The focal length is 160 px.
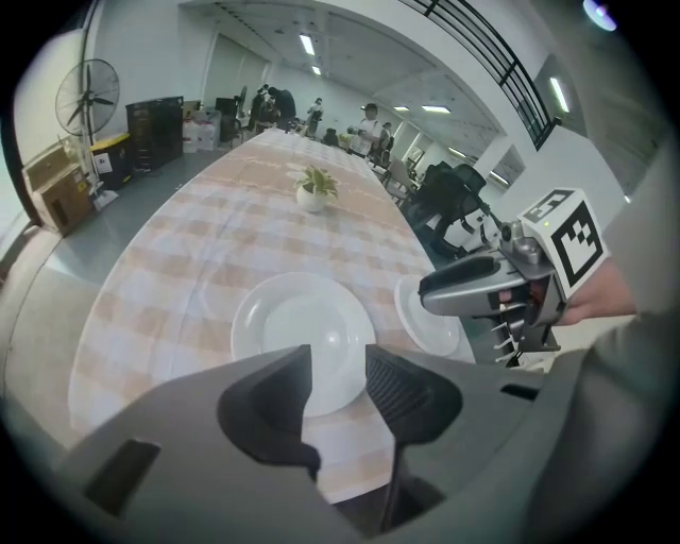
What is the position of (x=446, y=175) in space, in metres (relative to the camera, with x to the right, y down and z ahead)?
(0.943, -0.770, 1.089)

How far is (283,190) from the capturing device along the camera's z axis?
0.325 metres

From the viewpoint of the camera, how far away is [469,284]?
126 mm

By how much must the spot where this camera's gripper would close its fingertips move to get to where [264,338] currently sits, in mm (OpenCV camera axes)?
(-80, 19, 33)

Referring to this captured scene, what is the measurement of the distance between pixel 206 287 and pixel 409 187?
7.863ft

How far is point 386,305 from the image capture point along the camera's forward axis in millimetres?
235

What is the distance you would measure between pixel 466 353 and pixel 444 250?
8.309ft

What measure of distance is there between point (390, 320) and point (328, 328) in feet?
0.322

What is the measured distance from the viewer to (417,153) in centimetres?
401.5

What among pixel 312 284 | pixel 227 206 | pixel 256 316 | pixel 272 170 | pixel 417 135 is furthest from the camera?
pixel 417 135

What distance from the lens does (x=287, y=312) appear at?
0.169m

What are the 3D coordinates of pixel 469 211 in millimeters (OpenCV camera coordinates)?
(1254, -511, 1203)

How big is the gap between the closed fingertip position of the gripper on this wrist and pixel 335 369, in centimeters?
6.7

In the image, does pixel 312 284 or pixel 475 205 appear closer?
pixel 312 284

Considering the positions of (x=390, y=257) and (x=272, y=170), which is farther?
(x=272, y=170)

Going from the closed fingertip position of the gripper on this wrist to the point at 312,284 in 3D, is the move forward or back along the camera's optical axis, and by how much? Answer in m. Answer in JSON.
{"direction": "forward", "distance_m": 0.092}

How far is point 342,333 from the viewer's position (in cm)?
17.9

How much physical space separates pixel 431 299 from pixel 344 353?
0.111m

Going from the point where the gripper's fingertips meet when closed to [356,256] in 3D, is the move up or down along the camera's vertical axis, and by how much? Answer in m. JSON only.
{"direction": "up", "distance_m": 0.070}

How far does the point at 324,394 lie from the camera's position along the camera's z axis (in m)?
0.127

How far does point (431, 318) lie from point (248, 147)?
71.2 cm

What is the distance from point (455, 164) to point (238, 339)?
236.32 inches

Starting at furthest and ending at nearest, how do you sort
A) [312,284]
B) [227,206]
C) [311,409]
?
[227,206]
[312,284]
[311,409]

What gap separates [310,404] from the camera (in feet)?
0.384

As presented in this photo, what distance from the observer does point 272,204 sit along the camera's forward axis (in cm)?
28.0

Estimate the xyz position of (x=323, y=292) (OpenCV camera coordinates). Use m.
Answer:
(-0.016, 0.034, 0.203)

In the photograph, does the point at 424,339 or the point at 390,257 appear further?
the point at 390,257
